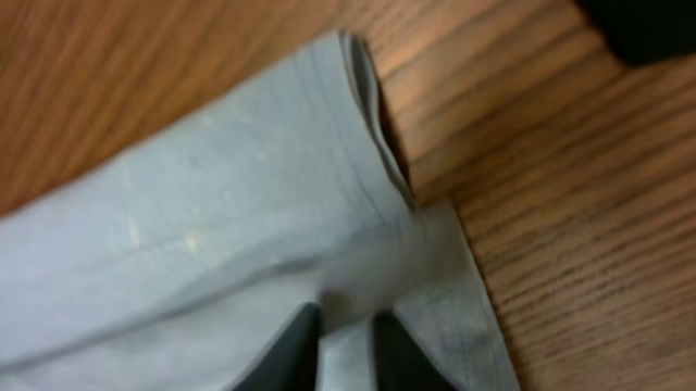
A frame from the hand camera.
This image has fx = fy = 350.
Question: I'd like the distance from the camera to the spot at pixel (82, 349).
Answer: 19.0cm

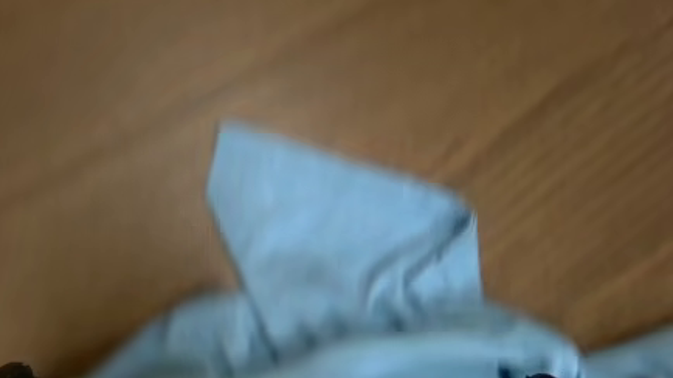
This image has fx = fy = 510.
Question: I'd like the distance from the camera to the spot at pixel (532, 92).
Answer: 31.8cm

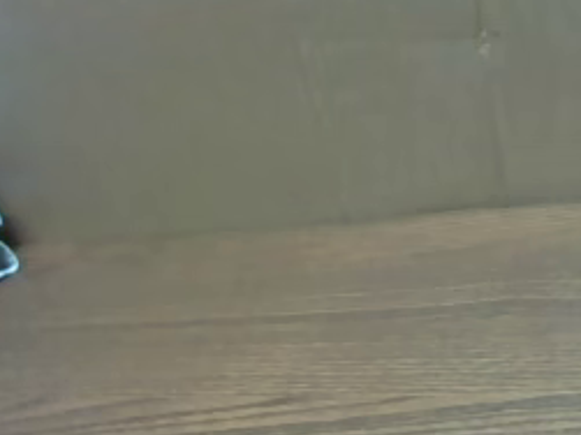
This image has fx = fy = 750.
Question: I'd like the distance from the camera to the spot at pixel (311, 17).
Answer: 61.0cm

